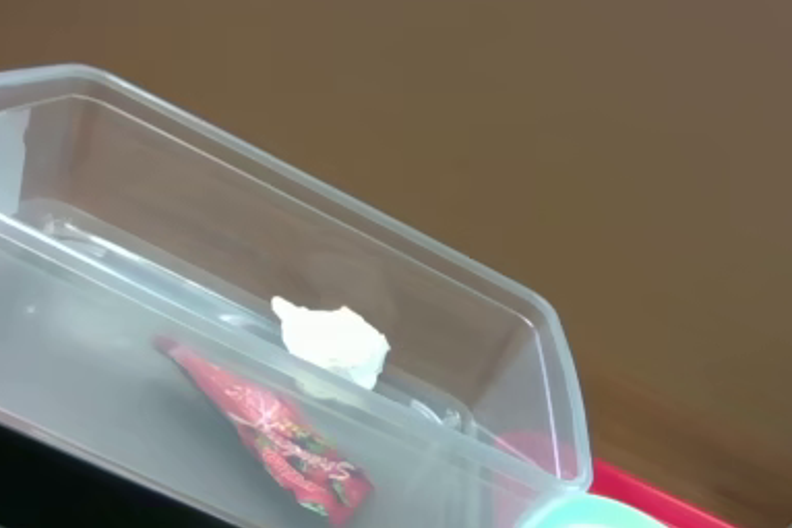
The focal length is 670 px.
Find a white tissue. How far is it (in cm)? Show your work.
Location: (331, 340)
Edges: (274, 310), (383, 360)
Size in the image = √((383 − 274)² + (360 − 310)²) = 120 px
Actual size ≈ 6.8 cm
Distance = focal length × actual size ÷ size in the image = 670 × 6.8 ÷ 120 = 38.0 cm
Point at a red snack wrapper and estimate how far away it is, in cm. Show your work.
Location: (313, 475)
Edges: (181, 343), (354, 510)
Size in the image = √((354 − 181)² + (510 − 343)²) = 240 px
Actual size ≈ 9.9 cm
Distance = focal length × actual size ÷ size in the image = 670 × 9.9 ÷ 240 = 27.6 cm
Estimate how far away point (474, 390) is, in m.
0.45
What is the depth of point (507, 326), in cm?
41.8
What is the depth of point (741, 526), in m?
0.53
